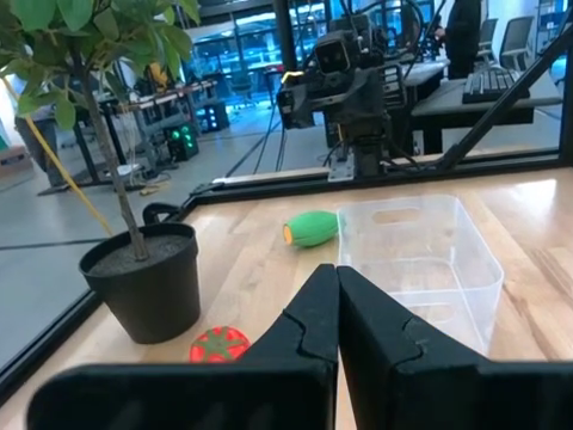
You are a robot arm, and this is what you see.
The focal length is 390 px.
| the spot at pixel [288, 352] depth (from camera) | 6.1 centimeters. |
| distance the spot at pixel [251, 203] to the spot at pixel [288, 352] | 72.3 centimeters. |
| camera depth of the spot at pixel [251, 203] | 77.9 centimeters. |
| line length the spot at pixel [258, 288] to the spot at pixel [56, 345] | 23.3 centimeters. |
